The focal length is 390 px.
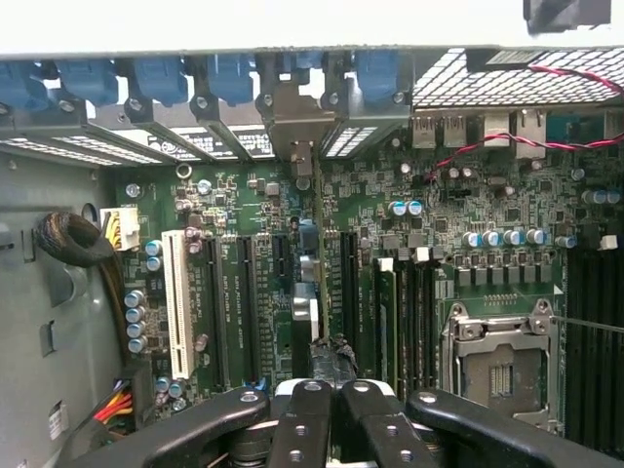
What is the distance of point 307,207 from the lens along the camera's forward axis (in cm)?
23.1

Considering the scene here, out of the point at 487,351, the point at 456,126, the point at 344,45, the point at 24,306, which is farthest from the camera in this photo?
the point at 487,351

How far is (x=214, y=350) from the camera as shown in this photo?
0.233 m

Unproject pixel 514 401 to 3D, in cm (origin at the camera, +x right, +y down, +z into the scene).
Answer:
(13.0, 10.4, 24.4)

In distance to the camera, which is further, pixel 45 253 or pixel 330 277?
pixel 330 277

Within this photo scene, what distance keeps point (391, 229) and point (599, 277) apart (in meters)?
0.136

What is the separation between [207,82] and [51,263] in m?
0.122

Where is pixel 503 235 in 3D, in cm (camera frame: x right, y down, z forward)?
(11.9, -0.2, 23.7)

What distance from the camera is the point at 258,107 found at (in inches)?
4.75

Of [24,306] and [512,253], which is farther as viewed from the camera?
[512,253]

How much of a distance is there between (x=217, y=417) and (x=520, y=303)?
21.8cm

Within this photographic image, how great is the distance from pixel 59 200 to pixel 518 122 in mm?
236

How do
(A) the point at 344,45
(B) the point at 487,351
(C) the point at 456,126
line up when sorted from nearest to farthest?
(A) the point at 344,45
(C) the point at 456,126
(B) the point at 487,351

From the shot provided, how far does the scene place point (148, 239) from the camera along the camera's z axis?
227 mm

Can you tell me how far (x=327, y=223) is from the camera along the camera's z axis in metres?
0.232

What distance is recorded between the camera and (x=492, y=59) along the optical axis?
3.76 inches

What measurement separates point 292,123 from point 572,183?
205 millimetres

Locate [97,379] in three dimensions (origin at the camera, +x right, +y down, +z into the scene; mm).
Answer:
(-117, 78, 209)

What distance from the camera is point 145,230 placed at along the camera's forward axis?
0.227 m

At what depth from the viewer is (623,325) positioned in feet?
0.803

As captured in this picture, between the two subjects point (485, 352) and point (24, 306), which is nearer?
point (24, 306)

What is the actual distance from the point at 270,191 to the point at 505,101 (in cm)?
13.3

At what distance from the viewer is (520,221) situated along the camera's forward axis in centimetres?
23.7
